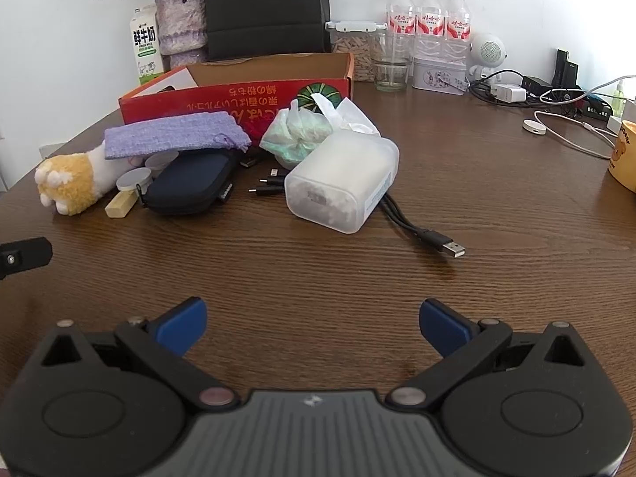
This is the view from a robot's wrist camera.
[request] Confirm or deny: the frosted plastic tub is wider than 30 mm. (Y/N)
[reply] Y
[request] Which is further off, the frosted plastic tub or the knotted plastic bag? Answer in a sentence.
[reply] That would be the knotted plastic bag.
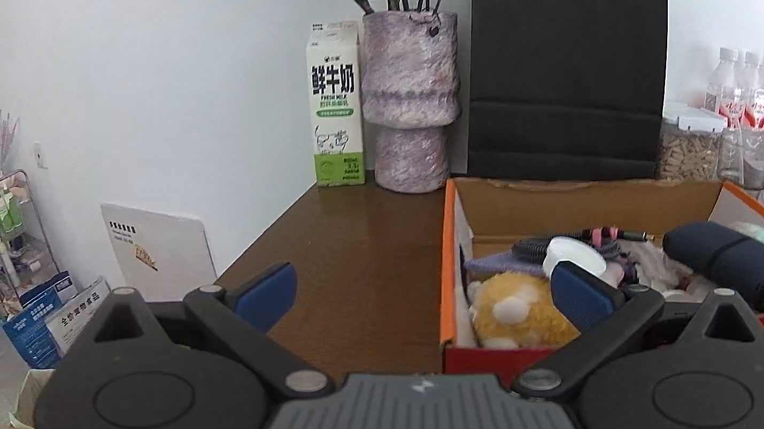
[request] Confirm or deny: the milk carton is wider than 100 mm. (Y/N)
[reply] N
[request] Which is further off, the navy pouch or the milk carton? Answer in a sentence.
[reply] That would be the milk carton.
